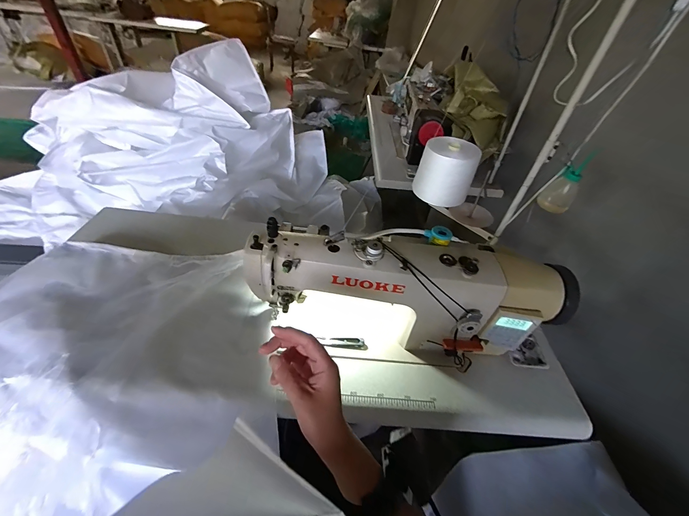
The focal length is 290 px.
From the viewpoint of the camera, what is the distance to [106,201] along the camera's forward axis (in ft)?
3.98

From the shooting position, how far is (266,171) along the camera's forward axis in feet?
4.35

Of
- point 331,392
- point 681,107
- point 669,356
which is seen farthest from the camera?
point 681,107

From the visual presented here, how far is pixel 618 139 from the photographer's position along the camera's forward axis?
0.97 meters

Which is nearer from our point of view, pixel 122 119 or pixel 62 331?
pixel 62 331

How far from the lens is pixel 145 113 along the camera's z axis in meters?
1.12

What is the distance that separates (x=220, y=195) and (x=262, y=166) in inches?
10.55

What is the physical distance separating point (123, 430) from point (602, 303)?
0.99 metres

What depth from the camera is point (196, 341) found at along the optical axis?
59.1cm

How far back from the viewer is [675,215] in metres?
0.68

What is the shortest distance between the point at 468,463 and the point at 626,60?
34.89 inches

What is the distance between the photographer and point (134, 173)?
1107 mm

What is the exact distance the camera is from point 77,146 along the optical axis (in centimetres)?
114.6

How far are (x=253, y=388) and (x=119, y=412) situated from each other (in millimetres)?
221

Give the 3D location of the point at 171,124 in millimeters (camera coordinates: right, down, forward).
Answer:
(-686, -531, 1156)

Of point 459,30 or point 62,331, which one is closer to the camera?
point 62,331

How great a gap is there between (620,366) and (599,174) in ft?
2.48

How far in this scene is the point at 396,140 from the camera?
1604 mm

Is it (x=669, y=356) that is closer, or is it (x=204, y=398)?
(x=669, y=356)

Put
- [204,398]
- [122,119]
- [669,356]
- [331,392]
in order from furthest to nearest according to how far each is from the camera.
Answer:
[122,119] → [204,398] → [669,356] → [331,392]

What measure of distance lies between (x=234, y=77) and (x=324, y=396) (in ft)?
5.03

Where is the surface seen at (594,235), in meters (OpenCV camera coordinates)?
(0.747, -0.067, 0.871)

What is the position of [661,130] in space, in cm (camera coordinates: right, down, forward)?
(93.5, -37.5, 86.0)
